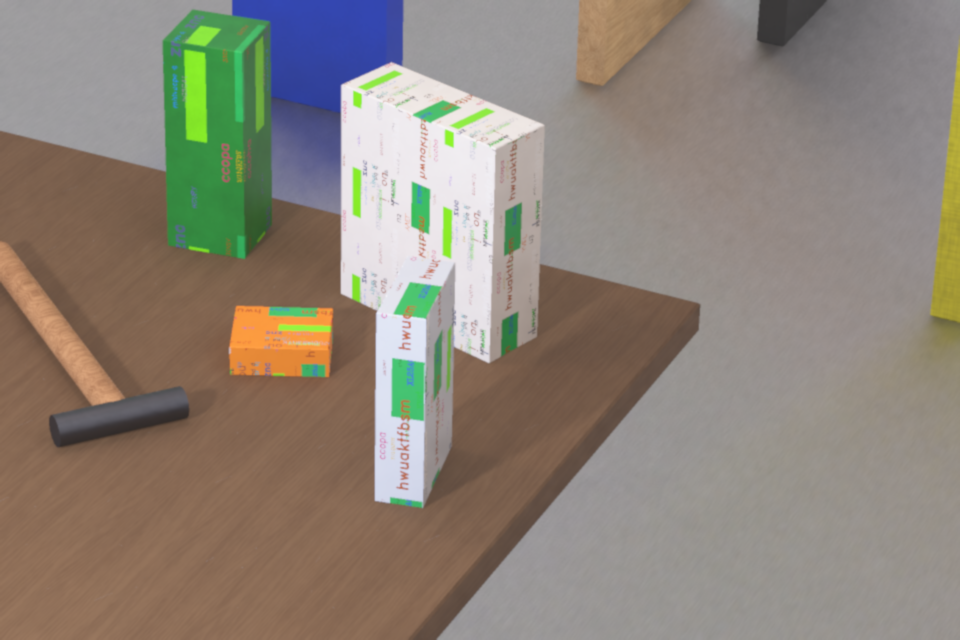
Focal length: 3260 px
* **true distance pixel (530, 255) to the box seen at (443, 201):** 0.1 m
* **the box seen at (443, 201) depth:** 2.7 m
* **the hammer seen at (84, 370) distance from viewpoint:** 2.7 m
